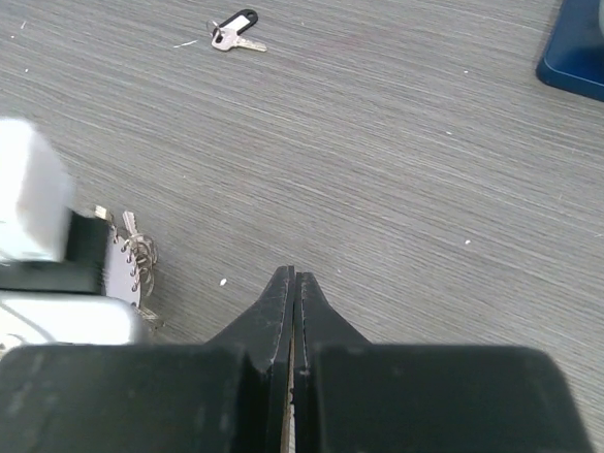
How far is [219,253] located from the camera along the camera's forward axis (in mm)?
294

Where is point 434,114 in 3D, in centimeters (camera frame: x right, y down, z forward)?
(10.5, -9.0, 32.3)

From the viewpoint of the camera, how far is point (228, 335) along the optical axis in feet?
0.279

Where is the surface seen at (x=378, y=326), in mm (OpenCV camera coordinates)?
(50, 65, 262)

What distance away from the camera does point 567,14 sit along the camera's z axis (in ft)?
1.121

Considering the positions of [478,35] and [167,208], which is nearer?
[167,208]

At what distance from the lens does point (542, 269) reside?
26.5 cm

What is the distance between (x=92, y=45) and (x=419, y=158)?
1.090 ft

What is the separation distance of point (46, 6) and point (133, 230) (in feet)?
0.980

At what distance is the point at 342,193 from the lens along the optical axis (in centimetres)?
30.3

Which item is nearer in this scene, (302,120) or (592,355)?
(592,355)

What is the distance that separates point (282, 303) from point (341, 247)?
0.598 feet

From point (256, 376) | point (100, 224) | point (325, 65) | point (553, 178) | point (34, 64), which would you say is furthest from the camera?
point (34, 64)

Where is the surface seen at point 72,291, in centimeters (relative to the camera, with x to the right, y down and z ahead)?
(-4.2, 1.2, 7.3)

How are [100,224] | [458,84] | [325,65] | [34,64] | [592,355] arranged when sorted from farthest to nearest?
1. [34,64]
2. [325,65]
3. [458,84]
4. [592,355]
5. [100,224]

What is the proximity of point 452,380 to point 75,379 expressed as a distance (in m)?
0.031

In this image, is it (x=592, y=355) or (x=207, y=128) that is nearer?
(x=592, y=355)

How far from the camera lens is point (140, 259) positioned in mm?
288

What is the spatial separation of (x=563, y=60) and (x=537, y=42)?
0.033 m

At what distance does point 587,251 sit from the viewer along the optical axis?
26.7 cm

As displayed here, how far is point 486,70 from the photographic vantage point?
13.16 inches

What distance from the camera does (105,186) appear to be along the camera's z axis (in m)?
0.328

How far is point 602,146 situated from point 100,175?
0.390 meters
